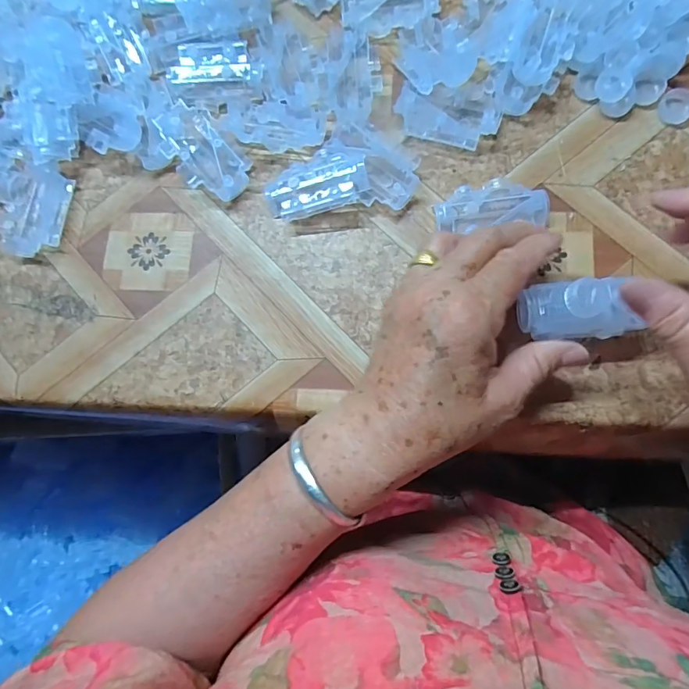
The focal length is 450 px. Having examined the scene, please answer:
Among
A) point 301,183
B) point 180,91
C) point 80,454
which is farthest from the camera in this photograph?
point 80,454

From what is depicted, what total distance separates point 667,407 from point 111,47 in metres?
0.442

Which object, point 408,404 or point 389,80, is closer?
point 408,404

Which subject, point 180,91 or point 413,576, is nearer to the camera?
point 413,576

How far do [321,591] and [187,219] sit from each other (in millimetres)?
252

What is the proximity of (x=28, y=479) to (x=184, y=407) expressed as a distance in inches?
19.31

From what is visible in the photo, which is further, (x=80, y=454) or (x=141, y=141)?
(x=80, y=454)

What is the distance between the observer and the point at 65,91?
301mm

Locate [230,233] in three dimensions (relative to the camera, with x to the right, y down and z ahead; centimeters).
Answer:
(-7.8, -7.6, 31.1)

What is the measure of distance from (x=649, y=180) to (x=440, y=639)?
0.967 feet

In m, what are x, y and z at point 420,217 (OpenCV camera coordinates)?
(0.051, -0.084, 0.300)

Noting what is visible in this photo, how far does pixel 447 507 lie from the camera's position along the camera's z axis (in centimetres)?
36.5

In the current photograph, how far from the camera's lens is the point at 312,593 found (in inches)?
9.28

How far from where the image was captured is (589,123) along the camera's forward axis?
0.981ft

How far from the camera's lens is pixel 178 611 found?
22.8cm

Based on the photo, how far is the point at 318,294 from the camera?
11.71 inches

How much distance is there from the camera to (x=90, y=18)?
0.336 meters

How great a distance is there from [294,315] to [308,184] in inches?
3.38

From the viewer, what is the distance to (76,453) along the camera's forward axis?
0.632m

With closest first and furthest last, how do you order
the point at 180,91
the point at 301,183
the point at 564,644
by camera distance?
the point at 564,644, the point at 301,183, the point at 180,91

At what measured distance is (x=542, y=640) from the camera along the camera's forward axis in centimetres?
21.3

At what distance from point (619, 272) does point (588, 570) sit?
0.184m

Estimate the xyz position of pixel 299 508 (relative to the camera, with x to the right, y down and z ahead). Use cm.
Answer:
(-2.2, 8.2, 22.6)
